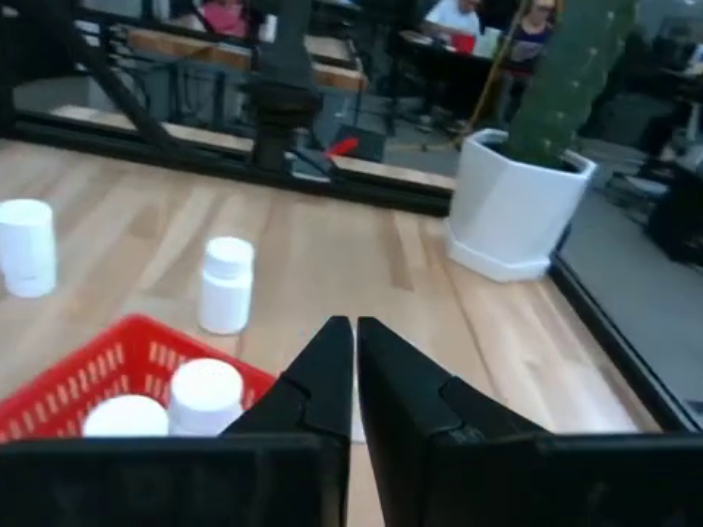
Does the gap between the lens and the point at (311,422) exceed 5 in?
no
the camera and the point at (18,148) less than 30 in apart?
yes
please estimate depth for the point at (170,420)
9.0 in
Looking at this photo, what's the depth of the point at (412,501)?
2.8 in
